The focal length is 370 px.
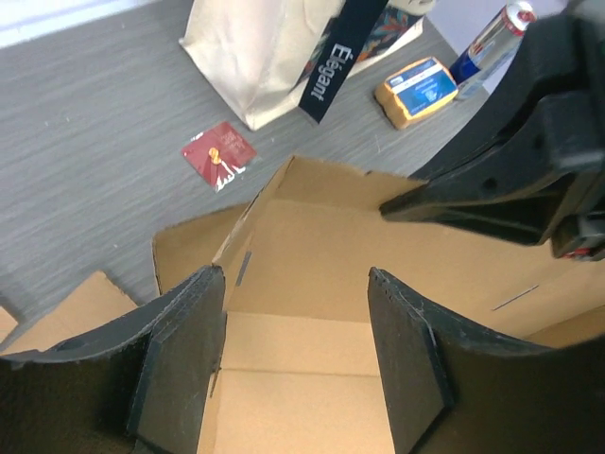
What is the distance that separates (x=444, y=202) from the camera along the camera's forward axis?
164mm

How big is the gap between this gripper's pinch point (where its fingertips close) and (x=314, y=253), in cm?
11.6

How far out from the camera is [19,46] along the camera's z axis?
1.356 feet

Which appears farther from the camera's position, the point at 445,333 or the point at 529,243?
the point at 529,243

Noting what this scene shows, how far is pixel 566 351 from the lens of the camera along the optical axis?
1.60 inches

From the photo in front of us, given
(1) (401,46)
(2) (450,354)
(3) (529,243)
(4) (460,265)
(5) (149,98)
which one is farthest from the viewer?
(1) (401,46)

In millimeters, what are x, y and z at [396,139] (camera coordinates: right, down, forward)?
(128, -123, 511)

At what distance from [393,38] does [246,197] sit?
0.251 m

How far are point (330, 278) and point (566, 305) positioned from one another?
0.784ft

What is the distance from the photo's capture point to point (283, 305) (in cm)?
36.3

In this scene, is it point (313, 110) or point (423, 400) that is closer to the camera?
point (423, 400)

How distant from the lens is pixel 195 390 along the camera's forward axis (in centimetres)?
11.2

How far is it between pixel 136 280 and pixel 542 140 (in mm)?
366

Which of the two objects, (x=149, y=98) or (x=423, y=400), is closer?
(x=423, y=400)

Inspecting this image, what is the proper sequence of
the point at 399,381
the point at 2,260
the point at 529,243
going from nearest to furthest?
the point at 399,381
the point at 529,243
the point at 2,260

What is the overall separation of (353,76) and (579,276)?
0.375 metres

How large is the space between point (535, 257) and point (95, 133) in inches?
17.40

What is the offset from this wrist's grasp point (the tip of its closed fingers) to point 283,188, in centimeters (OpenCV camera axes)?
(-0.7, -3.9, 4.1)

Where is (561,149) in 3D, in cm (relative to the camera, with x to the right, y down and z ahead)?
(7.0, -2.1, 9.9)

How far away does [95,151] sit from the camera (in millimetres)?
401

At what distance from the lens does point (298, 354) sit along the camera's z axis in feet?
1.276

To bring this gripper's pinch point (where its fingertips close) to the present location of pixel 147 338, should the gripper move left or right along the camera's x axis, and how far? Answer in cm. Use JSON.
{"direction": "left", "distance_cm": 3.0}

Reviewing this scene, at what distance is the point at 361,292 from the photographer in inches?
13.13

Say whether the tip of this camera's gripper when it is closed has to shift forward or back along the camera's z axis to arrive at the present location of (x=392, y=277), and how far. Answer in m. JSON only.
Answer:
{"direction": "back", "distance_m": 0.021}

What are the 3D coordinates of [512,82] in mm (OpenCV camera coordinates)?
(70, -49, 123)

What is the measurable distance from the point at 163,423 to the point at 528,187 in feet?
0.399

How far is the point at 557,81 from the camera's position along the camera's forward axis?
10.8 cm
